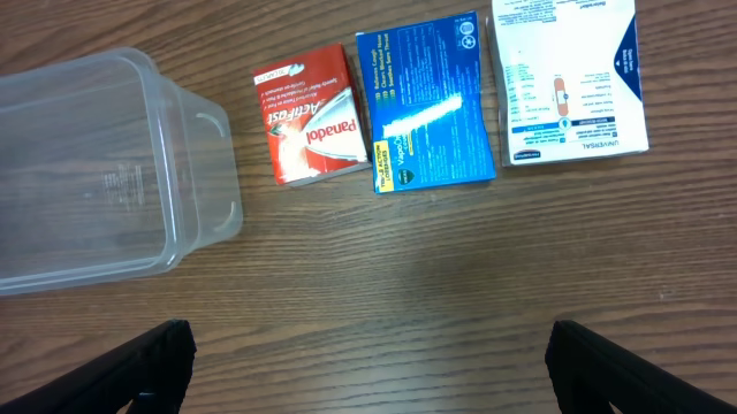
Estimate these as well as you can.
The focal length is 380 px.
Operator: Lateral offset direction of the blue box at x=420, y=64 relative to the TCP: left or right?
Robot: right
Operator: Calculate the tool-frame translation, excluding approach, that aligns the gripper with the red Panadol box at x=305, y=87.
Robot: 4.4 centimetres left, 3.7 centimetres up
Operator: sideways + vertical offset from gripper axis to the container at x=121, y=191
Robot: 22.0 centimetres left, 5.6 centimetres down
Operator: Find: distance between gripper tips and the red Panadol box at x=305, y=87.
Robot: 21.3 centimetres
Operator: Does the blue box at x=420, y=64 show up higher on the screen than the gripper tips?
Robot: yes
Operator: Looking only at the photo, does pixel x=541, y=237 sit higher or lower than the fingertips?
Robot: higher
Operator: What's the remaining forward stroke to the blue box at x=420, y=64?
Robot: 19.4 centimetres
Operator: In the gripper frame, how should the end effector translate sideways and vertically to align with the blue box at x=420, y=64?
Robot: 3.6 centimetres right, 5.3 centimetres up
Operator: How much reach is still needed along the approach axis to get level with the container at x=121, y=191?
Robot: 23.5 centimetres
